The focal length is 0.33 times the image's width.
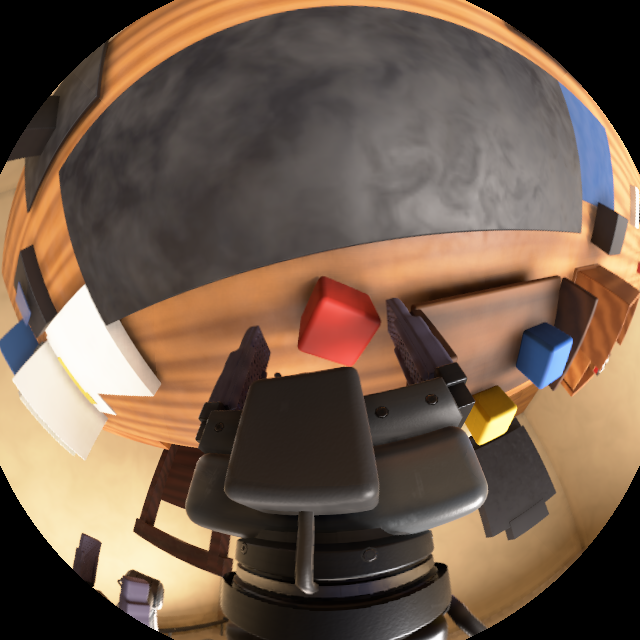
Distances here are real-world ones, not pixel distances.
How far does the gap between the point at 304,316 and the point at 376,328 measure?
6.0 centimetres

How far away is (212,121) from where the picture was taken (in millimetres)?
83

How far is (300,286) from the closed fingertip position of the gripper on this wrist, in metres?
0.049

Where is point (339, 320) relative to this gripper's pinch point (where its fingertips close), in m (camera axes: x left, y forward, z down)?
(-0.010, -0.013, -0.006)

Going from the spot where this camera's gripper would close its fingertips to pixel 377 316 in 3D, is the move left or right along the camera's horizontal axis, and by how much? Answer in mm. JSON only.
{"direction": "right", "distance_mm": 38}

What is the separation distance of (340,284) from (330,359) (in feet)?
0.203

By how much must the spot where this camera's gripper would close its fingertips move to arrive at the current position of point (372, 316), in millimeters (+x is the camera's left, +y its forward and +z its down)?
(-34, -12, -8)

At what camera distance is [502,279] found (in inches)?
6.98

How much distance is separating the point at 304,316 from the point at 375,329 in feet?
0.196

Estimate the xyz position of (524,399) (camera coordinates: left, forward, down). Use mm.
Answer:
(-2807, 1786, 1091)

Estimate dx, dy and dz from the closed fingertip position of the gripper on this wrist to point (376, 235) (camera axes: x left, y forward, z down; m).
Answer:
(-0.034, -0.028, -0.062)

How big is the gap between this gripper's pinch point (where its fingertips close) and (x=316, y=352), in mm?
20

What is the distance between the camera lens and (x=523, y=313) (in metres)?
0.145

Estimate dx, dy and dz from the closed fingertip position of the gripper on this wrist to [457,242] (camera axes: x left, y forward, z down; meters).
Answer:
(-0.126, 0.003, -0.079)

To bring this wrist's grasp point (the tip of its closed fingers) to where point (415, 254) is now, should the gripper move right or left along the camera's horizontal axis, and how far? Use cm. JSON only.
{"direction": "right", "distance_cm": 8.1}

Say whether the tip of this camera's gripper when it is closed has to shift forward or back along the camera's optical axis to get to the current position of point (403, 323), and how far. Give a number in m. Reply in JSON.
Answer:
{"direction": "back", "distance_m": 0.041}

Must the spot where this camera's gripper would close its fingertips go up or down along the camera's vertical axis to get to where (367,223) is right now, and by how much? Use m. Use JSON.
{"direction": "up", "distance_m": 0.069}

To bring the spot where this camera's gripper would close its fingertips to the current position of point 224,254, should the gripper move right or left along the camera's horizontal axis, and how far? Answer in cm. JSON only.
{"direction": "left", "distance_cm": 7.1}

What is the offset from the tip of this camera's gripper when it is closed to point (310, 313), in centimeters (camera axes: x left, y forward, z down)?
(1.0, -0.6, -1.1)

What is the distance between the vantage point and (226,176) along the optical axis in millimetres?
106
